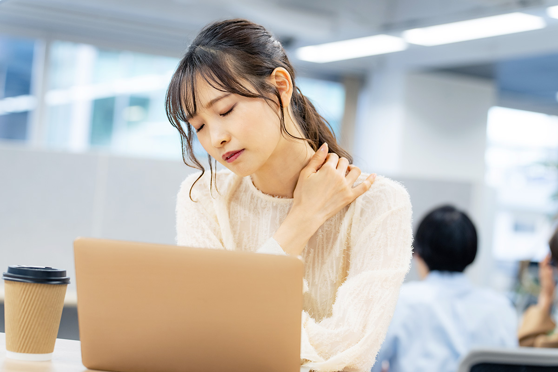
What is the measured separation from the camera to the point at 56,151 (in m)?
2.82

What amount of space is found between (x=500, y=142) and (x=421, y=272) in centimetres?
461

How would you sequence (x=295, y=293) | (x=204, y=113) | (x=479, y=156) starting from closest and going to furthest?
(x=295, y=293)
(x=204, y=113)
(x=479, y=156)

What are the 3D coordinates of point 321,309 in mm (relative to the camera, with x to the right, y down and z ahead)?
(86, 251, 1221)

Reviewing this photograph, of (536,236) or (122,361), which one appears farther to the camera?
(536,236)

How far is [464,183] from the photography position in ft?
13.1

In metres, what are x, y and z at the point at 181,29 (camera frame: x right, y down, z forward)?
(-0.84, -1.35, 5.19)

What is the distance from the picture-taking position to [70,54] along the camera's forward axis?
205 inches

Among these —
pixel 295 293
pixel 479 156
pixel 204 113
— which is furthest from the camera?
pixel 479 156

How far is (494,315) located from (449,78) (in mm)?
3903

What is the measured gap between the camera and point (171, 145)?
564cm

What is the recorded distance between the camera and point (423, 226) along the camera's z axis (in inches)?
89.8

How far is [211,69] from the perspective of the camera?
1071 millimetres

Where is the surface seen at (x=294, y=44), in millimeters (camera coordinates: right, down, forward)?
(137, -1247, 5309)

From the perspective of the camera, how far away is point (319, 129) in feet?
4.36

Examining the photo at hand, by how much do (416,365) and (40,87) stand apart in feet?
13.4

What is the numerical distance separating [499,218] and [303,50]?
292 cm

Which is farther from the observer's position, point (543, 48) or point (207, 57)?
point (543, 48)

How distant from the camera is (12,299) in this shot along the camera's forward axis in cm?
90

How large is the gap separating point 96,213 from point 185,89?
1943 millimetres

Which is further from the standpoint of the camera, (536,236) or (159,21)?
(536,236)

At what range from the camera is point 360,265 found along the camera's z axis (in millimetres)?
1100

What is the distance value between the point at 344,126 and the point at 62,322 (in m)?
4.32
